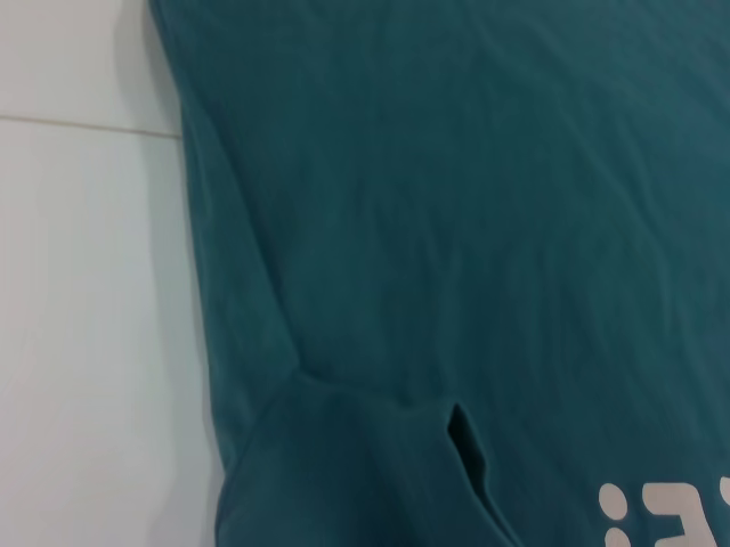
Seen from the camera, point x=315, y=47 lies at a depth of 13.4 inches.
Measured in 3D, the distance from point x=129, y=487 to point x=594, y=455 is 6.7 inches.
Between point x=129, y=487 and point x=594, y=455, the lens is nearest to point x=129, y=487.
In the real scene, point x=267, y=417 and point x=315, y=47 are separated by 7.7 inches, point to point.
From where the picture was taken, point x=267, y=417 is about 8.9 inches away.
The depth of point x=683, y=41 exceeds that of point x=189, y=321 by 8.9 inches.
